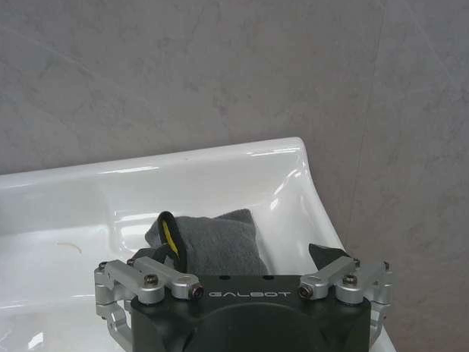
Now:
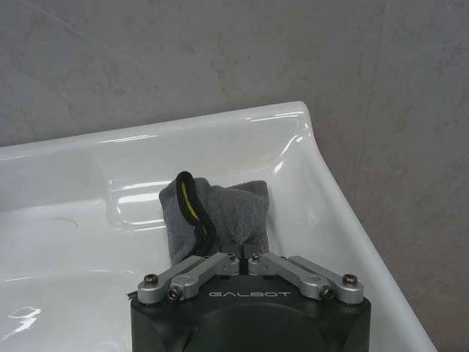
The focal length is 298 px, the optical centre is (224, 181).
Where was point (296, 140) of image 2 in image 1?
[294, 176]
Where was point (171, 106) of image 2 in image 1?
[174, 139]
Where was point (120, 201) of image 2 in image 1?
[123, 229]
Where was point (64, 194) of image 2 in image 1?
[69, 220]
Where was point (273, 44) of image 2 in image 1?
[273, 85]
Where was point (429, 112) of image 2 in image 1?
[420, 148]
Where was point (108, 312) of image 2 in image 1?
[111, 341]
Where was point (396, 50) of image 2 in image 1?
[388, 92]
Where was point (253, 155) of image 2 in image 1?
[252, 188]
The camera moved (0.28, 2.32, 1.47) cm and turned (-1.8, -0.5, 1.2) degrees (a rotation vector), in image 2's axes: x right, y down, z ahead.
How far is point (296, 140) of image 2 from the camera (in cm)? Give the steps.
Same point in image 1: (294, 176)
Lens distortion: small
Without the rotation = (294, 176) rotated by (1.8, 0.5, -1.2) degrees = (297, 165)
Disparity in y = 165 - 140 = 25 px
Pixels from centre = 165 - 181 = -16 px
Depth = (focal length · move down - pixels from centre · move ahead) / disparity = (298 · 2.32 - (-16) · 1.47) / 25 = (691.36 - (-23.52)) / 25 = 714.88 / 25 = 28.6 cm
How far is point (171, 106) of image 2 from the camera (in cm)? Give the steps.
Same point in image 1: (174, 139)
Lens distortion: small
Without the rotation = (174, 139) rotated by (1.8, 0.5, -1.2) degrees = (175, 131)
Disparity in y = 131 - 106 = 25 px
Pixels from centre = 131 - 181 = -50 px
Depth = (focal length · move down - pixels from centre · move ahead) / disparity = (298 · 2.32 - (-50) · 1.47) / 25 = (691.36 - (-73.5)) / 25 = 764.86 / 25 = 30.6 cm
